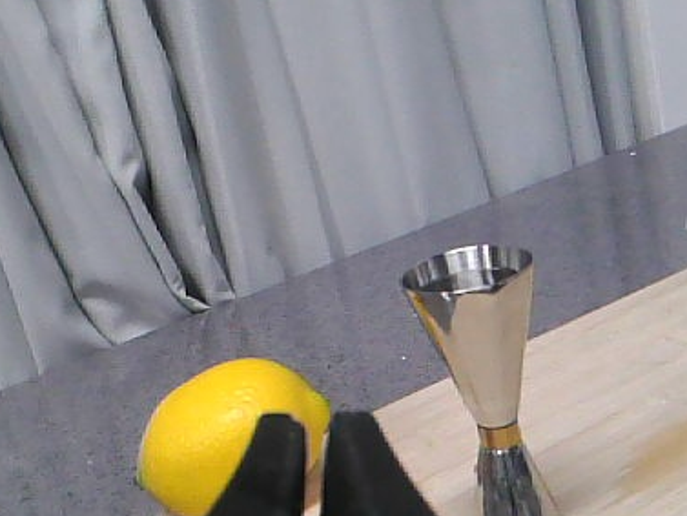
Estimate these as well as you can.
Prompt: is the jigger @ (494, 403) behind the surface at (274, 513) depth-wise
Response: Yes

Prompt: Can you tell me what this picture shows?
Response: A yellow lemon and a shiny metal jigger sit near a light wooden board on a grey speckled surface, with grey curtains behind and dark gripper fingers at the bottom edge.

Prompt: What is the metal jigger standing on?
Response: A light wooden board

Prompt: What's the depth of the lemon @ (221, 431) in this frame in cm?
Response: About 38.4 cm

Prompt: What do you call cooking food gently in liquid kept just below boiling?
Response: Simmering

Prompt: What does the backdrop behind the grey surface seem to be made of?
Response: Grey fabric

